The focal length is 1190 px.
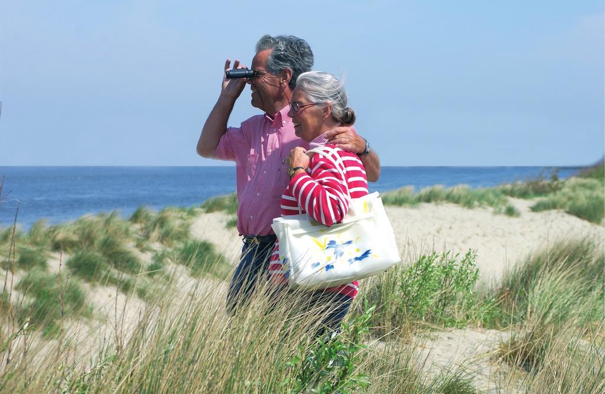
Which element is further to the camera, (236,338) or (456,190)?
(456,190)

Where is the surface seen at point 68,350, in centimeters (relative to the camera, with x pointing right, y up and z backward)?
(-84, -55, -426)

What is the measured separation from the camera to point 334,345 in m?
4.78

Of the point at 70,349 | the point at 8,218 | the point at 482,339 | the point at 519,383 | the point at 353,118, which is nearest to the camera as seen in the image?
the point at 70,349

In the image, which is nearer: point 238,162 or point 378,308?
point 238,162

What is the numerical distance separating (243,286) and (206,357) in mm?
704

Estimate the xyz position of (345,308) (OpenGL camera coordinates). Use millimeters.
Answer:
(191, -497, -5289)

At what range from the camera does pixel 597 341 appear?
774 cm

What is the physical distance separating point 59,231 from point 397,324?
9.77m

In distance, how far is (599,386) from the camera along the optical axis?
19.4 feet

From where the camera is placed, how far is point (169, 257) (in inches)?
654

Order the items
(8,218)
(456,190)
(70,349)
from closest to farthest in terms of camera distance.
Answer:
(70,349), (456,190), (8,218)

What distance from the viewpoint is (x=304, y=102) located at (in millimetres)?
5129

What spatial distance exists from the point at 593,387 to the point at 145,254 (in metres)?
12.2

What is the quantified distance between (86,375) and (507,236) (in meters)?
20.7

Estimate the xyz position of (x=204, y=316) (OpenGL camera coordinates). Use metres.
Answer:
(-0.39, -0.47, -4.67)

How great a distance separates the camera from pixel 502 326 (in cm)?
1004

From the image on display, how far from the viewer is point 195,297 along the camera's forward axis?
495cm

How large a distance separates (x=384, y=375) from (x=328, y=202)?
1.44 m

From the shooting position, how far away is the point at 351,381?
4957mm

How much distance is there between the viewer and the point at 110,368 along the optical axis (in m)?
4.21

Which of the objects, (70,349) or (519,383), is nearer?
(70,349)

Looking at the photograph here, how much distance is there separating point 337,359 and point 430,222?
72.1 feet
